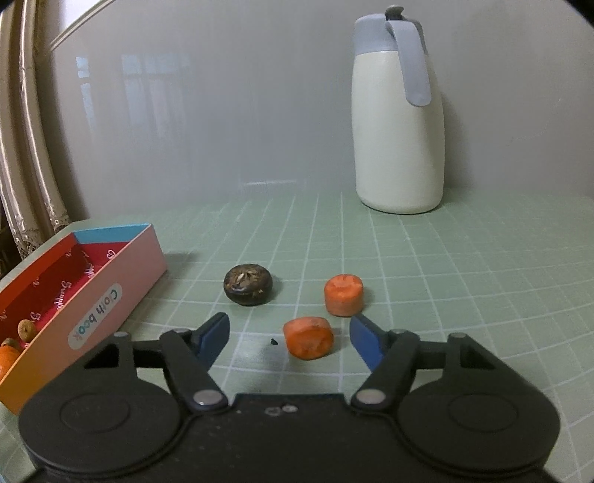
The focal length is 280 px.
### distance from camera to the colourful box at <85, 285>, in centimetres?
It's roughly 17.8 centimetres from the lens.

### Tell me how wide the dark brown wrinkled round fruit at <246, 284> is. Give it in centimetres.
Maybe 4.1 centimetres.

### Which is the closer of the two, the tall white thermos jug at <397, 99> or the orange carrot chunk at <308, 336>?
The orange carrot chunk is closest.

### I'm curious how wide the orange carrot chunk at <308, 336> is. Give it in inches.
Roughly 1.2 inches.

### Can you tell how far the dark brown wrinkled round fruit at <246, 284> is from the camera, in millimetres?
223 millimetres from the camera.

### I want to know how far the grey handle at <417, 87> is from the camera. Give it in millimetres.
I'd estimate 218 millimetres.

